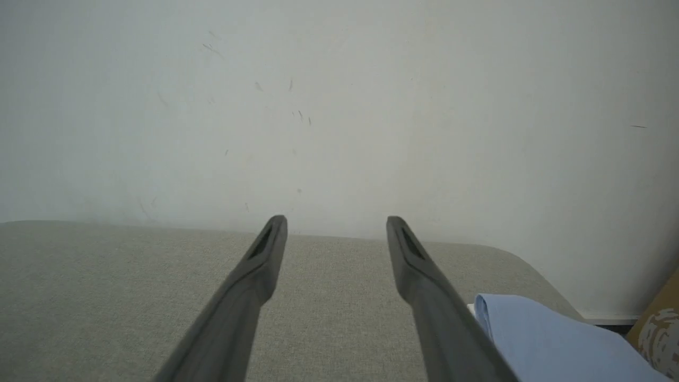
The Euclidean distance from pixel x=438, y=78 to the garment seen at x=535, y=339 measures 41.7 centimeters.
Comparing how far pixel x=141, y=286 and the garment seen at x=535, y=339 are from the camera, the farther is pixel x=141, y=286.
Comparing pixel x=438, y=78 and pixel x=576, y=348, the more distant object is pixel x=438, y=78.
The camera sees pixel x=302, y=102 at a depth of 50.8 centimeters.
A straight line from pixel x=511, y=108 to pixel x=141, y=286 would be 66.3 centimeters long.
The depth at pixel x=582, y=69 is 44.9 centimeters.
The actual distance between pixel x=302, y=102 and pixel x=582, y=69 is close to 51.4 centimeters.
